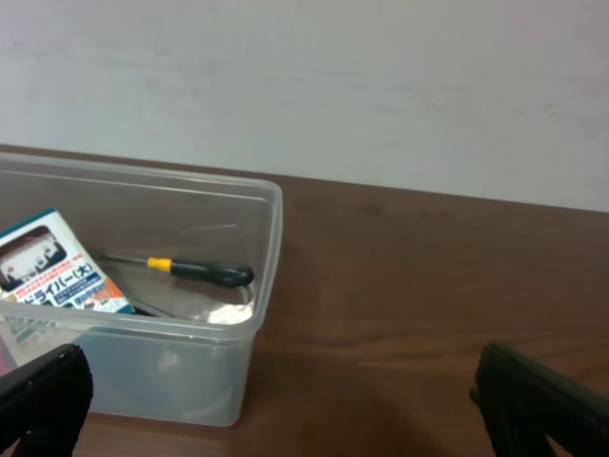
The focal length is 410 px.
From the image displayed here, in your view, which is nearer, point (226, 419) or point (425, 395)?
point (226, 419)

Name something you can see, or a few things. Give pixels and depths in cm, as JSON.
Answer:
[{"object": "container", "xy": [78, 333], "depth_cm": 20.4}, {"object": "box", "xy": [39, 278], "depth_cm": 28.5}, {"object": "white wall", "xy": [381, 89], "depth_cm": 54.6}]

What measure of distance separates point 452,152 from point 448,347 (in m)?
0.327

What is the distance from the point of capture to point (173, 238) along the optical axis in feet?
1.271

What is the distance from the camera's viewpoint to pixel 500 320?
391mm

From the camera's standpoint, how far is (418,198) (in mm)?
601

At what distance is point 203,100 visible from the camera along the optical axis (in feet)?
1.802

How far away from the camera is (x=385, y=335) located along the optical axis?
35.5cm

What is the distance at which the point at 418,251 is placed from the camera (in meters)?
0.478

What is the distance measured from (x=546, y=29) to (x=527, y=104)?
0.293 ft

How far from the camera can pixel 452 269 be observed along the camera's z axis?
1.492 ft

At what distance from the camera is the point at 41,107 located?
1.834 feet

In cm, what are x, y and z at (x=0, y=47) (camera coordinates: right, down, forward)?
(-40.7, -24.3, 51.8)

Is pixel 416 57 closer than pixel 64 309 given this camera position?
No

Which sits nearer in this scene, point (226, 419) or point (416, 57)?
point (226, 419)

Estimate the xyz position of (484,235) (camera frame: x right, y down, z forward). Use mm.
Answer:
(223, 9, 529)

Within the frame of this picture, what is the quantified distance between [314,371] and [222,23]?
419 millimetres

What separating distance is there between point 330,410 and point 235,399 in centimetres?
7.4
